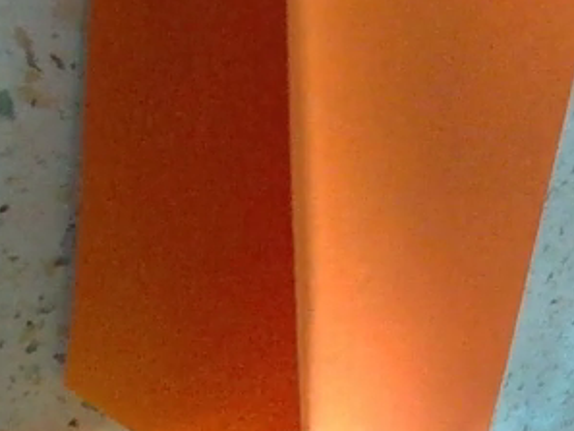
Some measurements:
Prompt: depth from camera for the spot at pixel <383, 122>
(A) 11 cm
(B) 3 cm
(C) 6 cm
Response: (A)

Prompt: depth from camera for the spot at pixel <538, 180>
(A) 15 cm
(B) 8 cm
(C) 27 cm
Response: (A)

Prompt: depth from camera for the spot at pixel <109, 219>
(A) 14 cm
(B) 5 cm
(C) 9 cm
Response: (C)

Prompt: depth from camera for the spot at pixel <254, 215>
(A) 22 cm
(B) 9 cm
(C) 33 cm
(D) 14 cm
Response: (B)

